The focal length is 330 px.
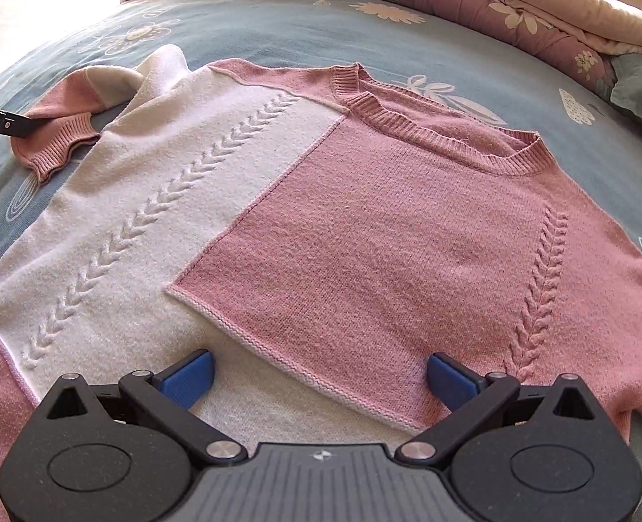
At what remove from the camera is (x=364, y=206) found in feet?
0.63

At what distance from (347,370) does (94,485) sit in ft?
0.37

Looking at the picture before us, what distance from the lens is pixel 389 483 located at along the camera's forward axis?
46 millimetres

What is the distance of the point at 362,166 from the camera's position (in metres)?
0.22

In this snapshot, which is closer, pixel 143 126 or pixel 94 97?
pixel 143 126

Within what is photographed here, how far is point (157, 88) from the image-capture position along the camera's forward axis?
0.759ft

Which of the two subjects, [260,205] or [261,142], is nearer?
[260,205]

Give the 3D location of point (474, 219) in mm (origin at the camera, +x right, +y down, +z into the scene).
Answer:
(97, -27, 192)

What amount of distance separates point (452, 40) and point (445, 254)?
1.586 feet

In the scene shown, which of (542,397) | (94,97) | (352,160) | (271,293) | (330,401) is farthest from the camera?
(94,97)

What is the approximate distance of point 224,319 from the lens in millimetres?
148

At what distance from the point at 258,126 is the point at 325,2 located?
0.51 m

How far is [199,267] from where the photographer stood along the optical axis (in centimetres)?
16.4

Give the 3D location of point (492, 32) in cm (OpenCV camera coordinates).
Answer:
(36.7, -50.5, 51.7)

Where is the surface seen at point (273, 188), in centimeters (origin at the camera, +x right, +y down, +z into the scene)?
(-3.0, -4.5, 20.1)

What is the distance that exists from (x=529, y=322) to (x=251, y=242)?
15.8 centimetres

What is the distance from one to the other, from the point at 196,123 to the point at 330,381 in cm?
21.4

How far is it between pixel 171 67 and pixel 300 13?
330 millimetres

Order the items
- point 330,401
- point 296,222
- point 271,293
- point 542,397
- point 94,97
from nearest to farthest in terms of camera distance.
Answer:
point 542,397
point 330,401
point 271,293
point 296,222
point 94,97

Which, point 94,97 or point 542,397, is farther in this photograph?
point 94,97

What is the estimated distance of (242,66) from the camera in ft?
0.96

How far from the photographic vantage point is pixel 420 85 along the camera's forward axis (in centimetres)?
30.8

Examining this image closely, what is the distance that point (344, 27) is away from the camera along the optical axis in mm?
413
